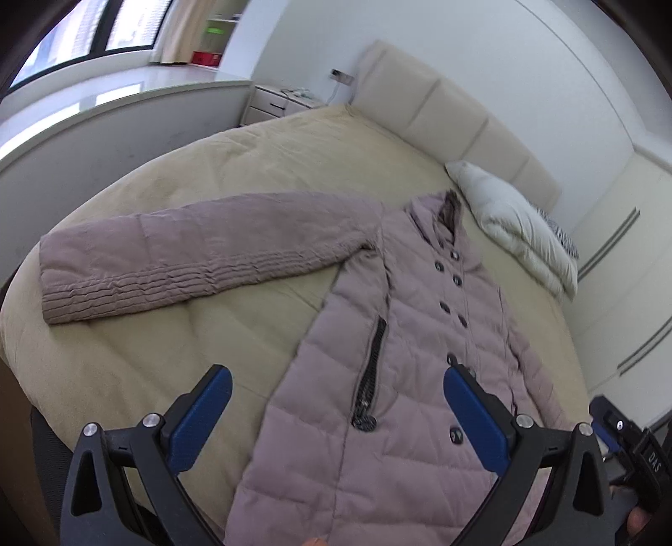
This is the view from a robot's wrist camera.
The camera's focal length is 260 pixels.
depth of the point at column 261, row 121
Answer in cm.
It's about 150.2 centimeters away.
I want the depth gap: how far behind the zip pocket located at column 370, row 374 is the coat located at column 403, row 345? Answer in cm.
About 5.3 centimeters further away.
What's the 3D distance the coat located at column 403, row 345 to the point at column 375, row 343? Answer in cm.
4.5 centimeters
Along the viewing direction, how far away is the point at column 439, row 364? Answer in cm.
30.5 centimeters.
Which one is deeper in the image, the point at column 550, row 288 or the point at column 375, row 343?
The point at column 550, row 288.
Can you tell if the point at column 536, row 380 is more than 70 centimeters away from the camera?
no
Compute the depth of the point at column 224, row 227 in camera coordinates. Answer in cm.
Depth: 26.2 centimeters.
